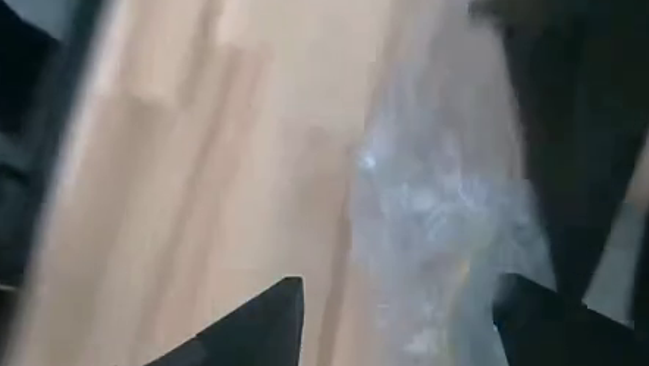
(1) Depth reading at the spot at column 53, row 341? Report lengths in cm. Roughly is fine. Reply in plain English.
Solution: The spot at column 53, row 341 lies at roughly 20 cm from the camera.
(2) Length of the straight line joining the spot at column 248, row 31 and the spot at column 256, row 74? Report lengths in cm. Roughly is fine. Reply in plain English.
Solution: The segment joining the spot at column 248, row 31 and the spot at column 256, row 74 has a length of 2 cm.
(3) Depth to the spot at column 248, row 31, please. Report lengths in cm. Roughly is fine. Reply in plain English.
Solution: The spot at column 248, row 31 sits 24 cm from the camera.
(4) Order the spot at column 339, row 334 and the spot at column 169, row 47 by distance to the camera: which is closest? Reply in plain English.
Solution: Of the two, the spot at column 339, row 334 and the spot at column 169, row 47, the one nearest the camera is the spot at column 339, row 334.
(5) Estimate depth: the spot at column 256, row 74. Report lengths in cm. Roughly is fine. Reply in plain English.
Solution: The depth of the spot at column 256, row 74 is 24 cm.
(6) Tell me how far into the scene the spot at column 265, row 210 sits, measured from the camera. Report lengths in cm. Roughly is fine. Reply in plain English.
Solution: The z-distance from the camera to the spot at column 265, row 210 is 22 cm.
